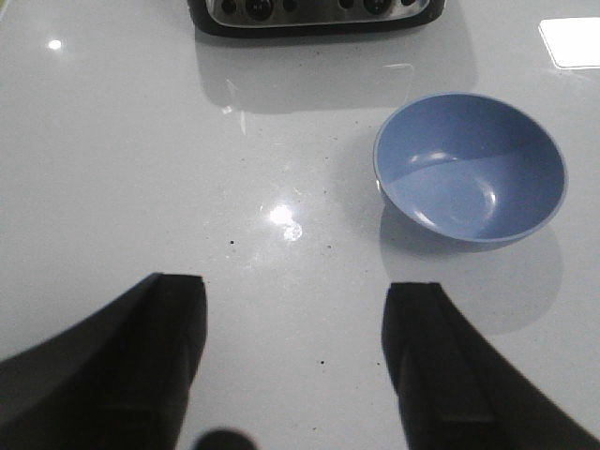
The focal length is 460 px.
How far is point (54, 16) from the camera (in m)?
0.536
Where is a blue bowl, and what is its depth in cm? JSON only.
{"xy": [471, 167], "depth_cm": 38.9}
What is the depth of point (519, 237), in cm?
29.7
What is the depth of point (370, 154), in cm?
41.0
